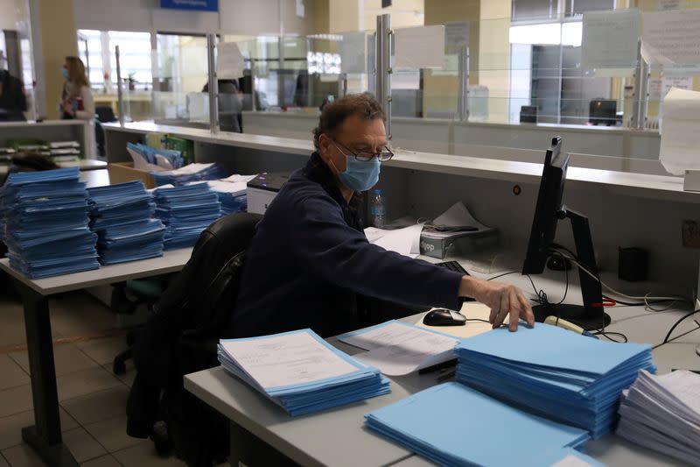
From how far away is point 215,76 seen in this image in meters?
4.15

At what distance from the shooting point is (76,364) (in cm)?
345

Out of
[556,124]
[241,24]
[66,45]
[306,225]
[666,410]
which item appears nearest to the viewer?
[666,410]

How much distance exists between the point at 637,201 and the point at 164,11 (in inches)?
371

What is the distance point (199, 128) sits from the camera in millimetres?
5012

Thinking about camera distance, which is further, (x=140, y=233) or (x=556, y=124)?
(x=556, y=124)

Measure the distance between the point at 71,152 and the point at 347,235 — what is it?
4.95m

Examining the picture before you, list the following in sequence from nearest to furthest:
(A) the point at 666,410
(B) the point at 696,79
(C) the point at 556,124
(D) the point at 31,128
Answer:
(A) the point at 666,410 < (B) the point at 696,79 < (C) the point at 556,124 < (D) the point at 31,128

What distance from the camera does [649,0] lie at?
4078mm

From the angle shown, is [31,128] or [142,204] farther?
[31,128]

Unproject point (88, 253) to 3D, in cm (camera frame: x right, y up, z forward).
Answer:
(-99, -8, 262)

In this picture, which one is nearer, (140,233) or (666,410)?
(666,410)

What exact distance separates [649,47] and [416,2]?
802cm

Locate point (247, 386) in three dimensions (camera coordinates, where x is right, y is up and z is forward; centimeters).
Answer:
(-20, -30, 137)

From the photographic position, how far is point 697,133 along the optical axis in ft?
6.17

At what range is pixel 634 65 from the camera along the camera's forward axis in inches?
113

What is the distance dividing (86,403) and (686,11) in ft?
9.07

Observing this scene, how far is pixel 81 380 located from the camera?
3271 mm

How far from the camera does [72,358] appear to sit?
11.6 ft

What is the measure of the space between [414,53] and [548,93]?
2.09 metres

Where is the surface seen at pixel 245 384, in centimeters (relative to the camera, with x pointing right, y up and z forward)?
(-21, -30, 138)

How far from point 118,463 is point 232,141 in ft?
5.50

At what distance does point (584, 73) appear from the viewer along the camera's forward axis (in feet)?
13.7
